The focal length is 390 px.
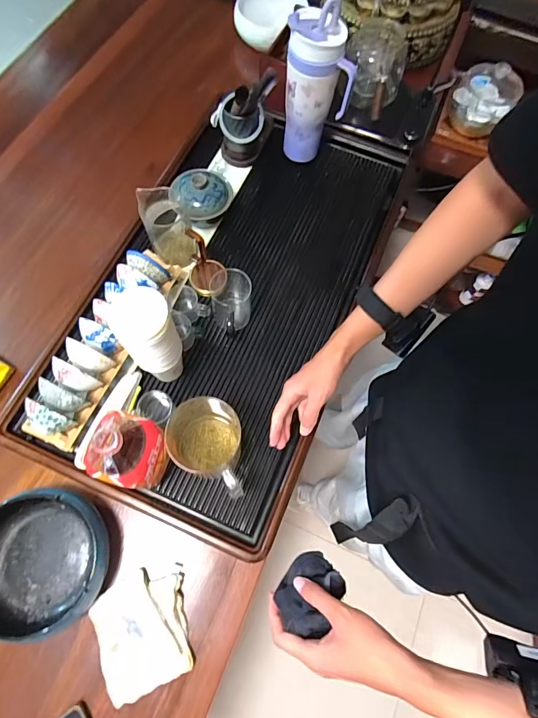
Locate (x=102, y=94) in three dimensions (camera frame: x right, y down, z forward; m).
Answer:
(-0.442, -0.702, 1.020)

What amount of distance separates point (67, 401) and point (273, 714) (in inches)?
58.56

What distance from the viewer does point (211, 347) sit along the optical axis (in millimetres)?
726

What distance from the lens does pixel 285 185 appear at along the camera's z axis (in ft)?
2.895

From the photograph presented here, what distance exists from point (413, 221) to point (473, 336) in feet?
5.286

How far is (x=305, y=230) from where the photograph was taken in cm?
84.4

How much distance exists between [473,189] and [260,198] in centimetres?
54.9

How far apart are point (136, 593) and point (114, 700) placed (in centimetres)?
13.2

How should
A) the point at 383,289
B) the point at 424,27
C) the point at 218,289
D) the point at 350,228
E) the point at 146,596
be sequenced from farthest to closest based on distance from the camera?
1. the point at 424,27
2. the point at 350,228
3. the point at 218,289
4. the point at 146,596
5. the point at 383,289

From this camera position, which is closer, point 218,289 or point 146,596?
point 146,596

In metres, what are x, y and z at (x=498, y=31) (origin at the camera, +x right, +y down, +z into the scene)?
(0.697, -0.991, 1.196)

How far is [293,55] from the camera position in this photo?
683mm

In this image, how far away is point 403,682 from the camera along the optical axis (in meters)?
0.332

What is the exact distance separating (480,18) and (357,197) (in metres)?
0.825

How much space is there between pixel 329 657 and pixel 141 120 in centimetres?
126.4

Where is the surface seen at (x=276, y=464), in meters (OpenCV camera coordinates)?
(0.013, 0.182, 0.659)

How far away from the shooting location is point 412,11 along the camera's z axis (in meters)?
0.954

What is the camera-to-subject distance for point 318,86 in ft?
2.338

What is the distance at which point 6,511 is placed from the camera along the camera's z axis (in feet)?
1.988

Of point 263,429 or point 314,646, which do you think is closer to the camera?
point 314,646

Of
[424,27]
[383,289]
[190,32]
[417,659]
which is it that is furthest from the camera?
[190,32]

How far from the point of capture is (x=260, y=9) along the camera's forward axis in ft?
3.673

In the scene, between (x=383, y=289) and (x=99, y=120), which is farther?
(x=99, y=120)
